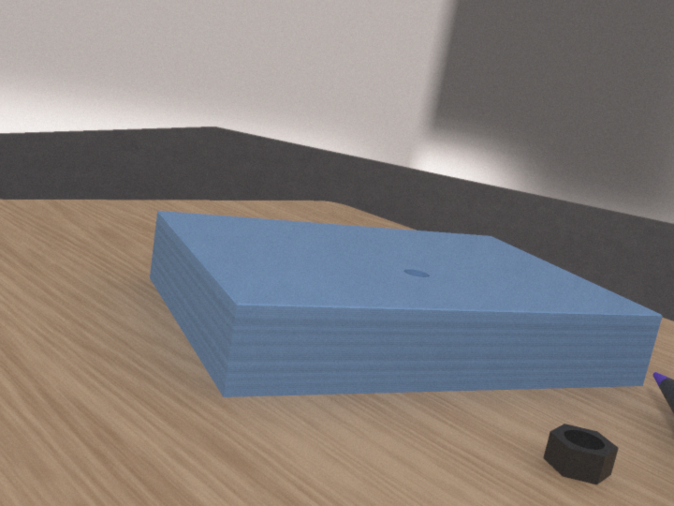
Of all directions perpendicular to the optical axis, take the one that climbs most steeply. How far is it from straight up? 13°
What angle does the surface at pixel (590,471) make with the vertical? 0°
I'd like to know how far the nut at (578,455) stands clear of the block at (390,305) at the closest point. 4 centimeters
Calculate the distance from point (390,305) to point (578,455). 7 centimeters
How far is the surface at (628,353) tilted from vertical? 0°
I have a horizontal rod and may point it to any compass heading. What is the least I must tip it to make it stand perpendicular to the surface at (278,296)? 90°
